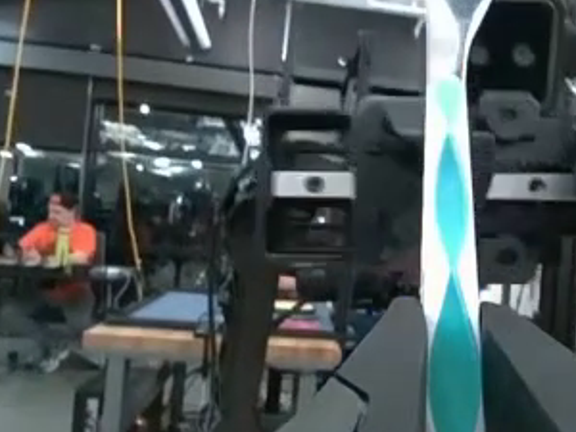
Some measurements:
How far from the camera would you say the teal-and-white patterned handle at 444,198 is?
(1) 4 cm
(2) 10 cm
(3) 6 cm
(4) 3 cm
2
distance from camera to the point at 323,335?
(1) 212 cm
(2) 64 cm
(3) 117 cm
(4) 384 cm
1
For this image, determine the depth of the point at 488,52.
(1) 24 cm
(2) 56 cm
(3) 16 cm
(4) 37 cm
1
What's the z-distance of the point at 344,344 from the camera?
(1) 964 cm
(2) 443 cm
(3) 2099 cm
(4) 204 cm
4
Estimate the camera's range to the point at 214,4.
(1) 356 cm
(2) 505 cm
2
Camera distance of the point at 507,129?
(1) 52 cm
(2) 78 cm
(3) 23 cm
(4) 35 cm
3
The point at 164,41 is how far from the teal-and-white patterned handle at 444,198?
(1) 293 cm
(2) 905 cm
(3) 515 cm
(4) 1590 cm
3
